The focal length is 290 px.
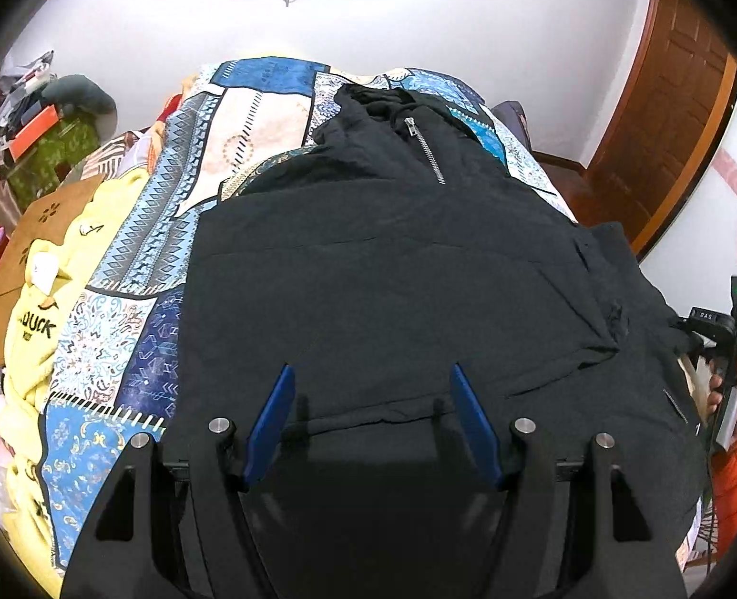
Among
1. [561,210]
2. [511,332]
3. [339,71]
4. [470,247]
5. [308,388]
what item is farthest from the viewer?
[339,71]

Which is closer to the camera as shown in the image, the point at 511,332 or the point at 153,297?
the point at 511,332

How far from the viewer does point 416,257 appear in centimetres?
21.1

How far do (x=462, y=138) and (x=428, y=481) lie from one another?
1.261 ft

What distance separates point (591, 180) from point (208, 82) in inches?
86.12

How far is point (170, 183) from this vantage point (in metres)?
0.357

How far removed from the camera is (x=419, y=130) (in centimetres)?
28.1

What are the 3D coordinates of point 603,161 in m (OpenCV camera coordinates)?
(1.580, -0.917, 1.321)

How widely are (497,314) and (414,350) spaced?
6.9 centimetres

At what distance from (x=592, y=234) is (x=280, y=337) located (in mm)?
414

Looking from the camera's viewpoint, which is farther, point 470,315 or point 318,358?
point 470,315

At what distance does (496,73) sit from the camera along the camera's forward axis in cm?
104.5

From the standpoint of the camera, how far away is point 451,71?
1.049 metres

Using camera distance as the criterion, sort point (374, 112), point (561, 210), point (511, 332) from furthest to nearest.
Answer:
point (561, 210), point (374, 112), point (511, 332)

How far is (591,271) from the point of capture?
24.0 cm

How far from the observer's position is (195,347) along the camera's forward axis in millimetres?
179

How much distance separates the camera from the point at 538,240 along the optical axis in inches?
9.84

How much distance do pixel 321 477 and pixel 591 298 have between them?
26.0 centimetres

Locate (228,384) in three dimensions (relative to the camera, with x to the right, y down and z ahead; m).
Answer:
(-0.085, 0.052, 0.159)

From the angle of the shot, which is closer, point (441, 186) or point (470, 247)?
point (470, 247)

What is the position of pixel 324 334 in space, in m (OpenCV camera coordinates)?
(-0.027, 0.021, 0.175)

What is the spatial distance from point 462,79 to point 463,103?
3.085ft

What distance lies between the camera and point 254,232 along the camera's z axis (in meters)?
0.226
